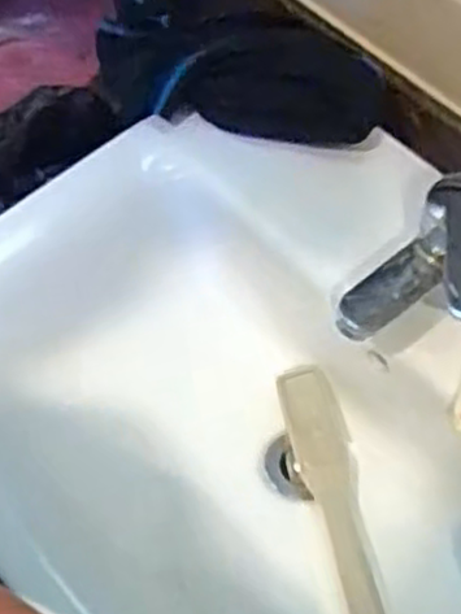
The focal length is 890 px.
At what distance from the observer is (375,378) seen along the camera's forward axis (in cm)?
65.9

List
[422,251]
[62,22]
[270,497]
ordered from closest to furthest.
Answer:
1. [422,251]
2. [270,497]
3. [62,22]

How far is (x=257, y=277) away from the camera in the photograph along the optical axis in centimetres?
67.6

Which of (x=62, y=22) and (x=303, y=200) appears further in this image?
(x=62, y=22)

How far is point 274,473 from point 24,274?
0.235m

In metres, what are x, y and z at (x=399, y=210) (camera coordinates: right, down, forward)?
(0.121, -0.069, 0.659)

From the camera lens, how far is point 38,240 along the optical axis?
64.4 cm

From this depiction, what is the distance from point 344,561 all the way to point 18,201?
344mm

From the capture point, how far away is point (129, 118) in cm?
66.2

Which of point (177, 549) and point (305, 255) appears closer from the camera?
point (177, 549)

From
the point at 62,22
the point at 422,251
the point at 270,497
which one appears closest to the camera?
the point at 422,251

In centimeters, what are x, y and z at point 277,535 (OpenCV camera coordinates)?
(3.3, 16.3, 62.8)

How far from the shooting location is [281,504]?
0.646 m

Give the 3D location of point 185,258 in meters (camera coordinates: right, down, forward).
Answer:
(-0.035, -0.036, 0.676)

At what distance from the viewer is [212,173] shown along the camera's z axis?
0.667 meters

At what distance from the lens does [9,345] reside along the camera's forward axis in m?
0.618

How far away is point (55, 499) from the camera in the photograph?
1.856ft

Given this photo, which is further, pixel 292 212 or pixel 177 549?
pixel 292 212

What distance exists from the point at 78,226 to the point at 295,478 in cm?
24.6

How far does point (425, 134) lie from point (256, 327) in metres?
0.188

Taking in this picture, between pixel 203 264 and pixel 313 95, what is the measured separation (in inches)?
5.69

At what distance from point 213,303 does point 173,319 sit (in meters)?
0.033

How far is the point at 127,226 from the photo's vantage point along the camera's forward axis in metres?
0.667
